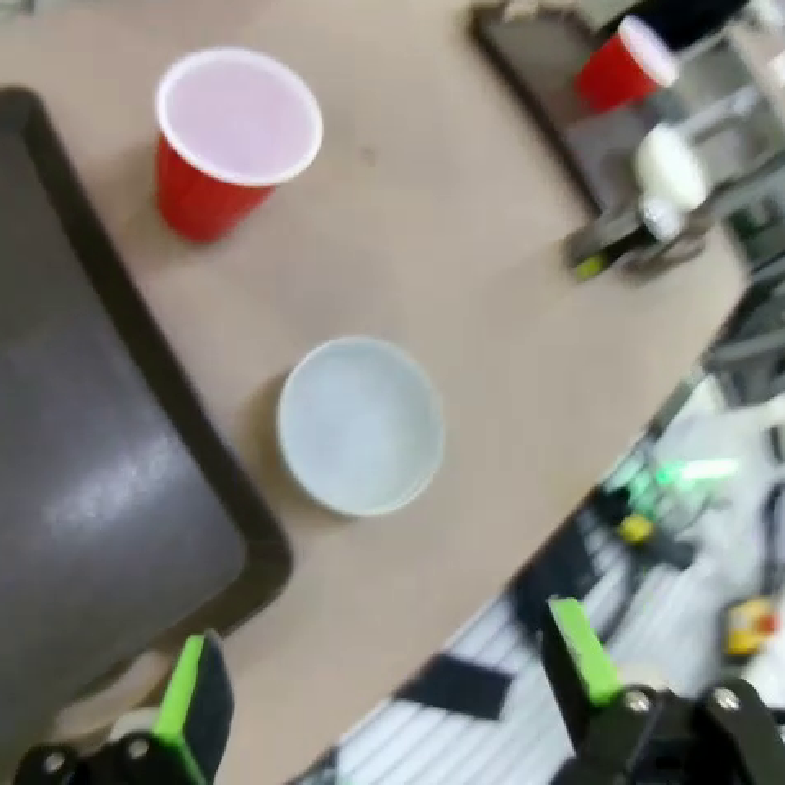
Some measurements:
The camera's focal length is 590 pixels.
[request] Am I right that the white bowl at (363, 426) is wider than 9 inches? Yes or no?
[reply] No.
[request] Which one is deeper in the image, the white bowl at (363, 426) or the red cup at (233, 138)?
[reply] The white bowl, by depth.
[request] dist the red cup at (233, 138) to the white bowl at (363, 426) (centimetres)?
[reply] I get 20.7 centimetres.
